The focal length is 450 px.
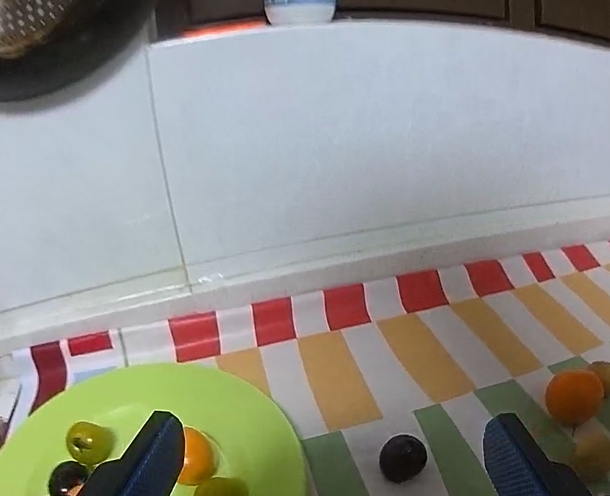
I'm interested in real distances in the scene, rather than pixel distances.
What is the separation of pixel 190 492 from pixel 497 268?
352 mm

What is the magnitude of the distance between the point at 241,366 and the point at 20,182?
0.780 ft

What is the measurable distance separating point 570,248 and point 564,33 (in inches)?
10.65

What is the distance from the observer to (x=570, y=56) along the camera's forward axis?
37.8 cm

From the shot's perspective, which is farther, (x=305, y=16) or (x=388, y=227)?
(x=388, y=227)

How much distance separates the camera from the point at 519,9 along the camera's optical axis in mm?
414

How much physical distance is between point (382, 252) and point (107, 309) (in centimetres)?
25.2

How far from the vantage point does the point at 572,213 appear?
45.0 cm

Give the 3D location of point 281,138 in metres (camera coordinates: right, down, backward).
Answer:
(-0.020, -0.088, -0.351)

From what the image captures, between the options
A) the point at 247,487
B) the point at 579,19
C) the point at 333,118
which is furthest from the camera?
the point at 579,19

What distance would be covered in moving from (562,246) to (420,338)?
0.779 feet

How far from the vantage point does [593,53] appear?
382 mm

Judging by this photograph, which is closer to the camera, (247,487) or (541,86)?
(247,487)

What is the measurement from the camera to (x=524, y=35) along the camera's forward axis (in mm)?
362

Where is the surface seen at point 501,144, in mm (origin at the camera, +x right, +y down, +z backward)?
(192, -107, -402)

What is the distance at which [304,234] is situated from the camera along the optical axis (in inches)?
15.36

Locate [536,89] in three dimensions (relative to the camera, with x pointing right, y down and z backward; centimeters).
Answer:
(22.8, -16.8, -38.6)

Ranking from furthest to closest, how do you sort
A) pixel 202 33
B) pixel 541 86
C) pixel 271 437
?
pixel 541 86 → pixel 202 33 → pixel 271 437

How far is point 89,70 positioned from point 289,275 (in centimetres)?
23.8

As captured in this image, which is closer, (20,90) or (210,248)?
(20,90)

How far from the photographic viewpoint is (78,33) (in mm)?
248

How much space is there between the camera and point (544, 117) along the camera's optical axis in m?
0.40

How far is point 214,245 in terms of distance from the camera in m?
0.37
